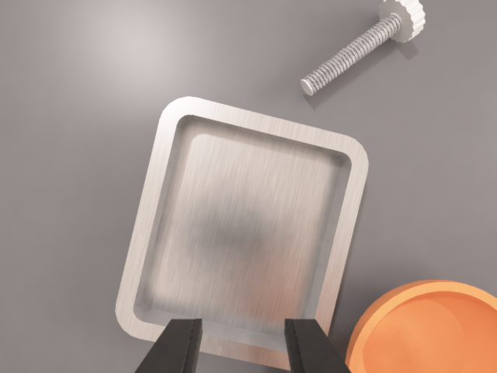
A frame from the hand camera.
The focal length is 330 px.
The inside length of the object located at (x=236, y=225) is 10 centimeters.
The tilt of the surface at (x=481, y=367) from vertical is 38°.
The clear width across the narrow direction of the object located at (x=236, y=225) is 9 centimeters.
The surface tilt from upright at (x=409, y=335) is 90°.
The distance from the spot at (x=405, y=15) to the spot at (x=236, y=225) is 13 centimeters.
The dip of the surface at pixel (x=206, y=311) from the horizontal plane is 0°.
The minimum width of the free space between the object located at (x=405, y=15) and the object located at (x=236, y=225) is 2 centimeters.
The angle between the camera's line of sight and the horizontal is 87°.
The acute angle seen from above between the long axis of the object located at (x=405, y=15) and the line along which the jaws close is 37°.
